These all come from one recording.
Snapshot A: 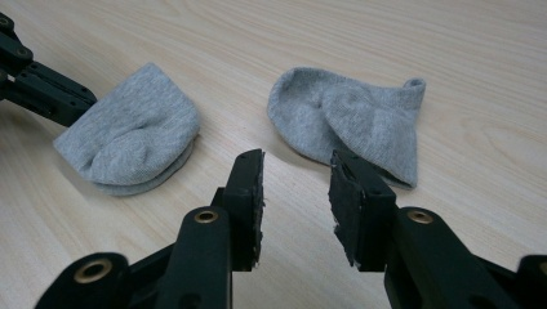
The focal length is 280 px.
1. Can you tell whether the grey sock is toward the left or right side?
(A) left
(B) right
A
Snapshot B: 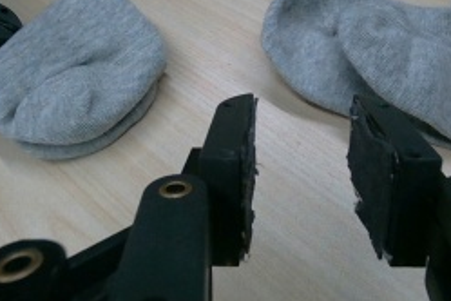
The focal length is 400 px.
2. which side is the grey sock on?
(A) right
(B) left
B
